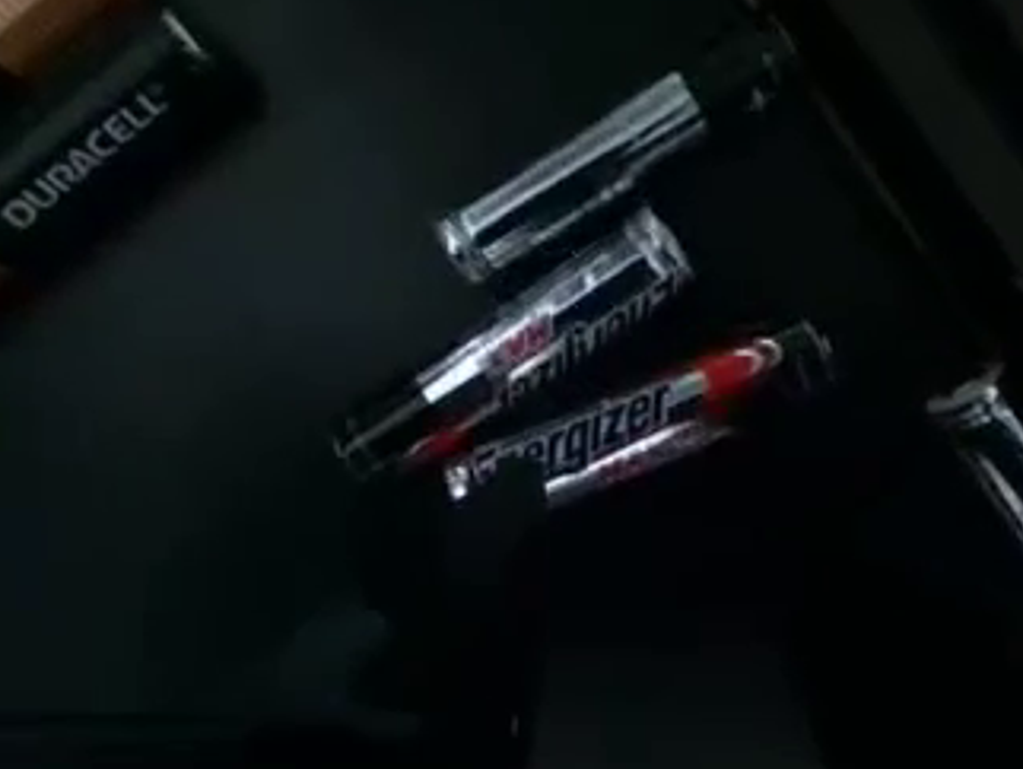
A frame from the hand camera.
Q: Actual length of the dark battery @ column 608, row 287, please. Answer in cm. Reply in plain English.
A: In the real world, the longest dimension of the dark battery @ column 608, row 287 is about 4 centimeters.
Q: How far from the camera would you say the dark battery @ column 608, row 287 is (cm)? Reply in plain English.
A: The range from the camera to the dark battery @ column 608, row 287 is 11 centimeters.
